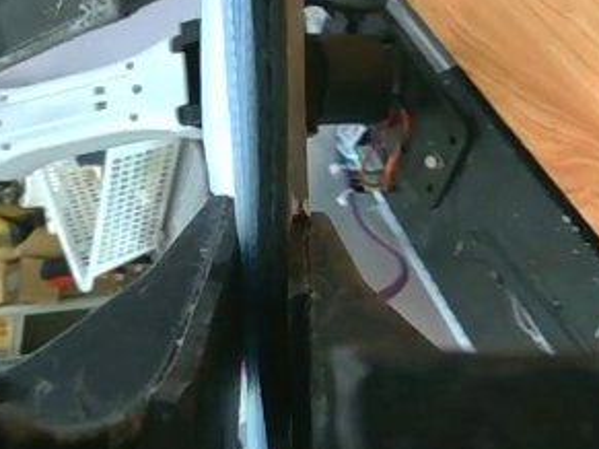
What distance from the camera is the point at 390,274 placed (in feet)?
2.07

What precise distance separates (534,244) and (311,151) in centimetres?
26.3

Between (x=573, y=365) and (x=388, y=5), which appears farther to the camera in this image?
(x=388, y=5)

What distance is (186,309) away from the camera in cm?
9.7

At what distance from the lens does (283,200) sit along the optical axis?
0.11 m

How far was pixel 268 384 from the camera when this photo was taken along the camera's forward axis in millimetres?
118

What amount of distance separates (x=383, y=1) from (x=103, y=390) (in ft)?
1.87

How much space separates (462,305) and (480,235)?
0.05 m

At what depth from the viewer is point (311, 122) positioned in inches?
22.68

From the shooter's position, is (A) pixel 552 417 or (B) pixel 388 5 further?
(B) pixel 388 5

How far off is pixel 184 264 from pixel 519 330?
16.79 inches

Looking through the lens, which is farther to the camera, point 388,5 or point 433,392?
point 388,5

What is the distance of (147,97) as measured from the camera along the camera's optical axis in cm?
55.7

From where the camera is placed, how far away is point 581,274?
1.538 ft

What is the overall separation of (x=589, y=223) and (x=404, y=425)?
1.475 ft

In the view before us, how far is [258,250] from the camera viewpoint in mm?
113

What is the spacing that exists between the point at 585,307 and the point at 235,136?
0.40 metres

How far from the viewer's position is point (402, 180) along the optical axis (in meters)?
0.61

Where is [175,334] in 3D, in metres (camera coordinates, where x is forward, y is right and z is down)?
(0.091, -0.012, 0.011)

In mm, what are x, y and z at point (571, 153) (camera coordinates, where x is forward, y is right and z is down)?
(466, 144, -38)

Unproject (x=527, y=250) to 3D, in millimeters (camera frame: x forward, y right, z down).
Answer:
(504, 129, 14)
